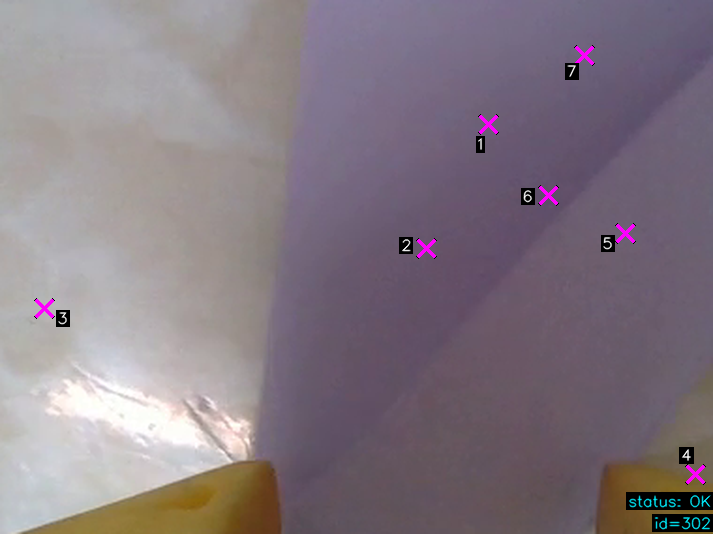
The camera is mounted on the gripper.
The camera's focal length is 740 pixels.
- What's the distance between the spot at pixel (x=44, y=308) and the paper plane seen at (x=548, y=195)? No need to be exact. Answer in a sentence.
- The estimated distance from the paper plane seen at (x=548, y=195) to the spot at pixel (x=44, y=308) is 76 mm.
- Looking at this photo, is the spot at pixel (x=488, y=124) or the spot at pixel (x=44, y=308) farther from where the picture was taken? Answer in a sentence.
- Of the spot at pixel (x=488, y=124) and the spot at pixel (x=44, y=308), the more distant from the viewpoint is the spot at pixel (x=44, y=308).
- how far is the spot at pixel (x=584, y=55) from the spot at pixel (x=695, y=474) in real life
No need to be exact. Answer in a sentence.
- The spot at pixel (x=695, y=474) and the spot at pixel (x=584, y=55) are 60 mm apart.
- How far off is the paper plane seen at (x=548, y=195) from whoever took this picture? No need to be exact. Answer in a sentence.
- The depth of the paper plane seen at (x=548, y=195) is 95 mm.
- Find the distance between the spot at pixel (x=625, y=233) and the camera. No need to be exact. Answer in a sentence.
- The spot at pixel (x=625, y=233) lies at roughly 94 mm from the camera.
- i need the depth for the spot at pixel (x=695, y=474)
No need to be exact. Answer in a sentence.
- The range from the camera to the spot at pixel (x=695, y=474) is 100 mm.
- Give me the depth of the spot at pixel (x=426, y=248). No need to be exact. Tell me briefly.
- The spot at pixel (x=426, y=248) sits 100 mm from the camera.
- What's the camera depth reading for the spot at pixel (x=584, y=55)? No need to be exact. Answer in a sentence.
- In camera coordinates, the spot at pixel (x=584, y=55) has a depth of 90 mm.
